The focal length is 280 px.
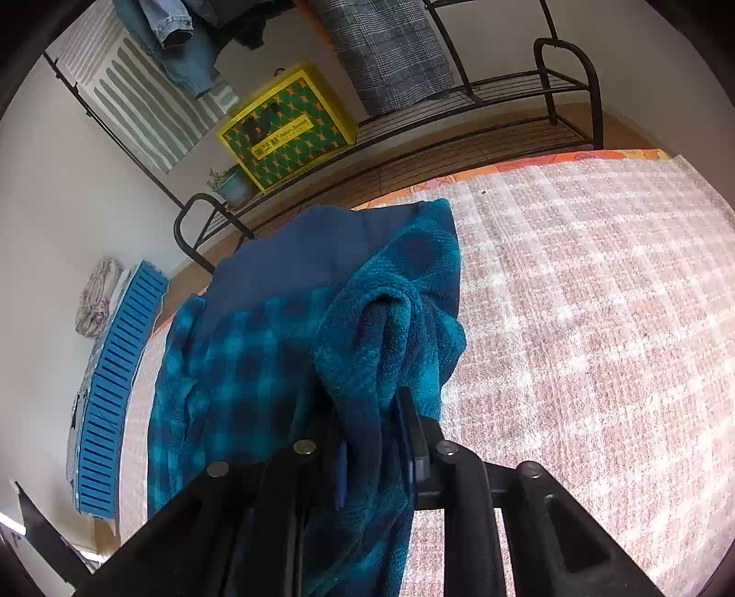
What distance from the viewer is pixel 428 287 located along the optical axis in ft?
0.562

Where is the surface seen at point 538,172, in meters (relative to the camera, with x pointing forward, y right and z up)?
(0.231, 0.178, 0.154)

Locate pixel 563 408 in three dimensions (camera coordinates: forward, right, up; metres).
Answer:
(0.129, 0.112, -0.053)

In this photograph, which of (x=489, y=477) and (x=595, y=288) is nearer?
(x=489, y=477)

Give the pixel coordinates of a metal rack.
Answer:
(546, 82)

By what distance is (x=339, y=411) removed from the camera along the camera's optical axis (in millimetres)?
101

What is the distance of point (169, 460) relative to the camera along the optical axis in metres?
0.205

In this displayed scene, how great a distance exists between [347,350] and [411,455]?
54 mm

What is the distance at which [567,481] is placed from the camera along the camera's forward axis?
106 mm

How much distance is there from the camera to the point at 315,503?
66 millimetres

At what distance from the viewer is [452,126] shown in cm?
89.8

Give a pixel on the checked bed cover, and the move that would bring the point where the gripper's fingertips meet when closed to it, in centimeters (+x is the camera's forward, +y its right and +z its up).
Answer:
[597, 321], offset (1.2, 14.9, 3.4)

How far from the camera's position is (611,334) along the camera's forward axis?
0.132m

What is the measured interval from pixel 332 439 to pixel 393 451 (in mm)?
31

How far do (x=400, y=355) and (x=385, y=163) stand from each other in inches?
39.76

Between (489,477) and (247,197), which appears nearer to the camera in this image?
(489,477)

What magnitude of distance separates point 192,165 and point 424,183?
1354 mm

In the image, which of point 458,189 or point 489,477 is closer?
point 489,477

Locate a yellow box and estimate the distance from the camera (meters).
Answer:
(285, 128), 0.603 meters

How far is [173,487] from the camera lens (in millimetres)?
190
